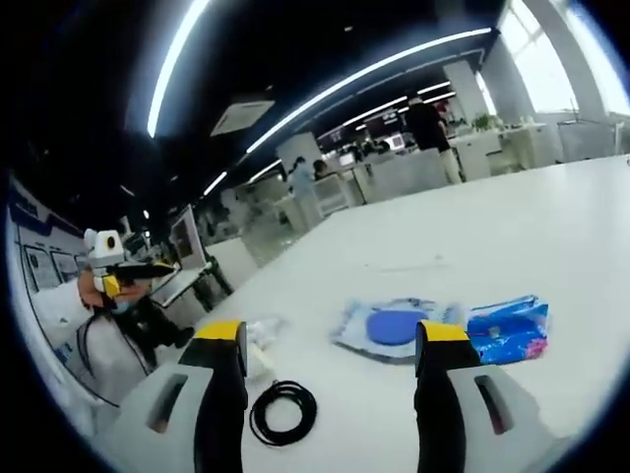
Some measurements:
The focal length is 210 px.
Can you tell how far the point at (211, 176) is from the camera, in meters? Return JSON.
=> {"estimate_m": 4.549}
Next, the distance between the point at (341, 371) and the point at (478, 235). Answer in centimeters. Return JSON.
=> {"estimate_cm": 44.4}
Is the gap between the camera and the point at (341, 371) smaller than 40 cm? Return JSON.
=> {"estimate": true}
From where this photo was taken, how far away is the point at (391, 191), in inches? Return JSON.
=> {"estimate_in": 48.2}
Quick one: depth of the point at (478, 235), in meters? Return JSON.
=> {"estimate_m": 0.424}
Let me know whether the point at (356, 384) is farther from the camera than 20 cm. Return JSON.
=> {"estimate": true}
